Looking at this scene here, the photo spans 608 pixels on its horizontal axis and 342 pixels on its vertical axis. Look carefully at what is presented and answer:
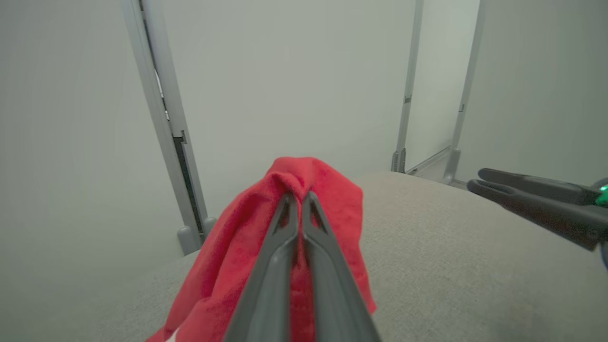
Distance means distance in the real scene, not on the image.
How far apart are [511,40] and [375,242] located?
3.354ft

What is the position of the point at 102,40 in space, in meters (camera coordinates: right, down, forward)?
(-0.392, -0.273, 0.425)

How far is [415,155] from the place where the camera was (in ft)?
4.368

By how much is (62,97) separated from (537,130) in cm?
140.6

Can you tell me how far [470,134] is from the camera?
1.048 m

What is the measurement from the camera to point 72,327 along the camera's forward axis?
0.837ft

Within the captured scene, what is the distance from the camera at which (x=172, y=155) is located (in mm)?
576

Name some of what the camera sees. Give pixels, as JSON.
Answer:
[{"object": "red cloth", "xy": [237, 247]}]

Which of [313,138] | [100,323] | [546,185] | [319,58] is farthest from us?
[313,138]

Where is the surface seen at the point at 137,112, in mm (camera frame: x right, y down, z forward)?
(-369, -153, 500)

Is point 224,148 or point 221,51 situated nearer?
point 221,51

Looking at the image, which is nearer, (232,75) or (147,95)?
(147,95)

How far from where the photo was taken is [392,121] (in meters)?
1.123

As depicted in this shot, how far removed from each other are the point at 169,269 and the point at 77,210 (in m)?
0.326

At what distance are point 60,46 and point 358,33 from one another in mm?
809

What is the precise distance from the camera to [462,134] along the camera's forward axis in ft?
3.523

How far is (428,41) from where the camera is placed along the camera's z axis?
103.9 cm

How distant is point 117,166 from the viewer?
0.506 meters
